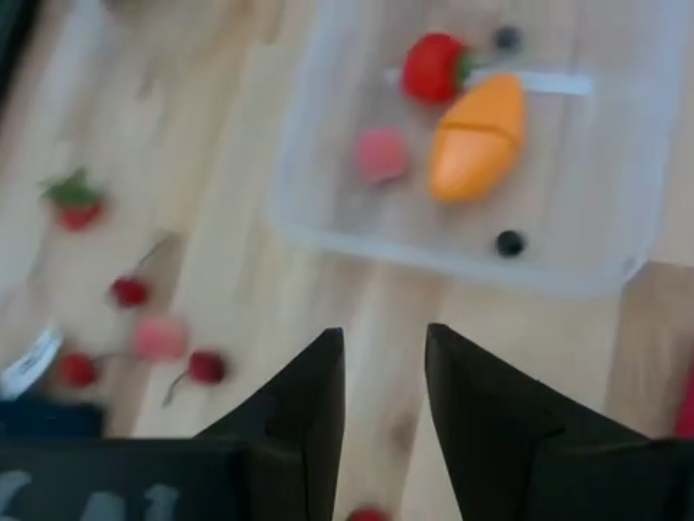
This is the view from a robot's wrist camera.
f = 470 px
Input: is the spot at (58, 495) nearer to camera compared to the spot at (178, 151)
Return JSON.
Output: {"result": true}
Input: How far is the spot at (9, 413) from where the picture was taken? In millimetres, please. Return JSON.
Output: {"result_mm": 296}
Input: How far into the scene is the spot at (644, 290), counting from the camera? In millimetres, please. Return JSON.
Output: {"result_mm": 237}
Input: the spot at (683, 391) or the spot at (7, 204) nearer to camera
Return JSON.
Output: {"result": "spot at (683, 391)"}
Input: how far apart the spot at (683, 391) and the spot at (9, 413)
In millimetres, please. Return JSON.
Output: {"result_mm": 388}
